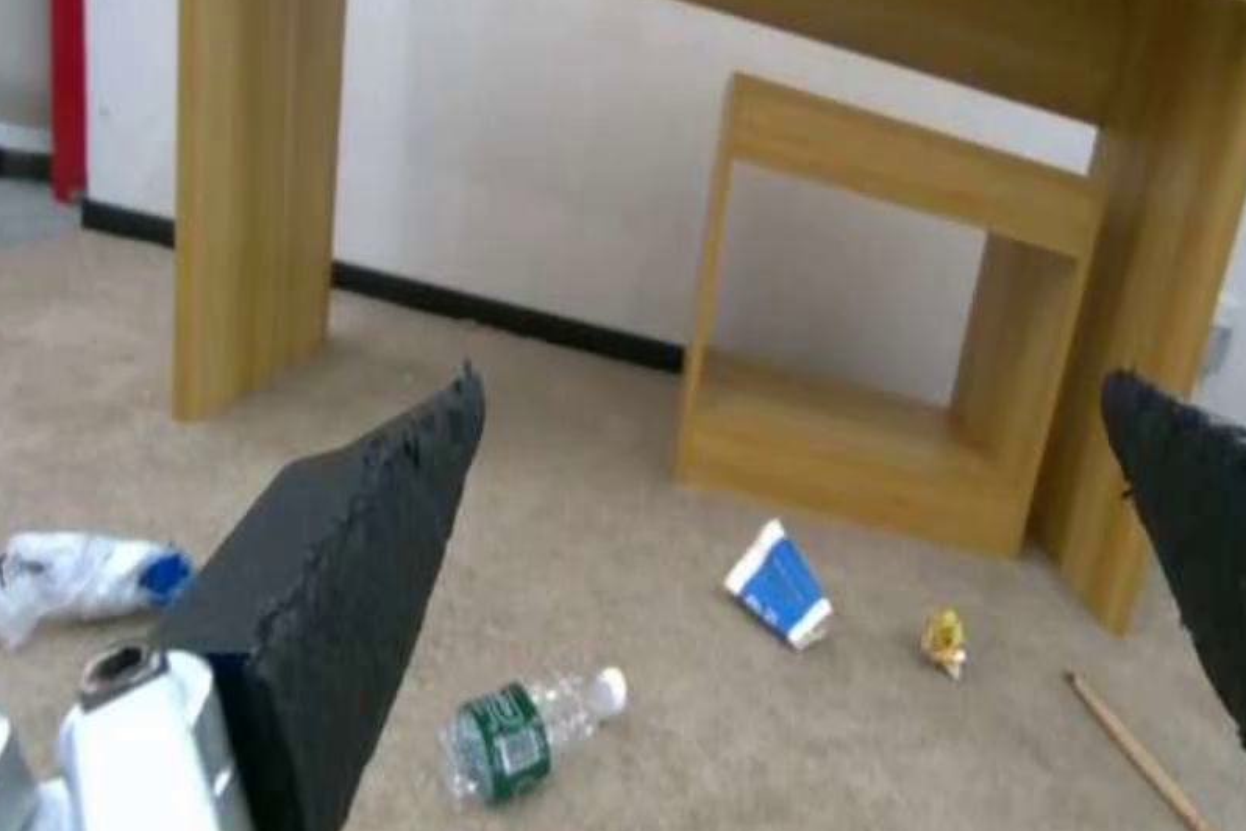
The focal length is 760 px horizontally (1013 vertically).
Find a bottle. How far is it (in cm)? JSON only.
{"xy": [523, 738], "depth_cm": 62.9}
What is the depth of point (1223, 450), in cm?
9.8
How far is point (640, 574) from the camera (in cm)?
96.5
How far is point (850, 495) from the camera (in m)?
1.230
